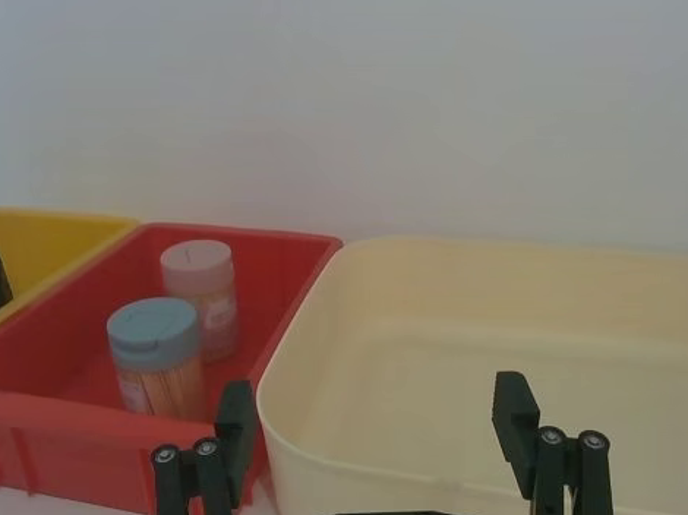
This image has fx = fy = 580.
Query: As seen in the photo, which lies farther from the camera: the spot at pixel (589, 384) or the spot at pixel (172, 363)?
Result: The spot at pixel (589, 384).
Query: Need to know if the spot at pixel (675, 328) is further from the camera than the spot at pixel (12, 455). Yes or no?
Result: Yes.
Query: Checking: how far is the spot at pixel (602, 337) from my camera right now?
Result: Roughly 435 mm.
Query: i need the depth for the spot at pixel (312, 76)
Result: Roughly 489 mm.
Query: What's the distance from my viewpoint to the spot at pixel (627, 15)?
Result: Roughly 401 mm.
Query: Give the 3D distance separating the spot at pixel (675, 328) and the spot at pixel (172, 363).
Result: Roughly 359 mm.
Query: How far would I have to move to get from the spot at pixel (602, 337) to the spot at pixel (12, 455) in a straight line?
Result: Roughly 398 mm.
Query: Can you estimate how far the spot at pixel (312, 76) is from the spot at pixel (589, 384)?
Result: Roughly 325 mm.
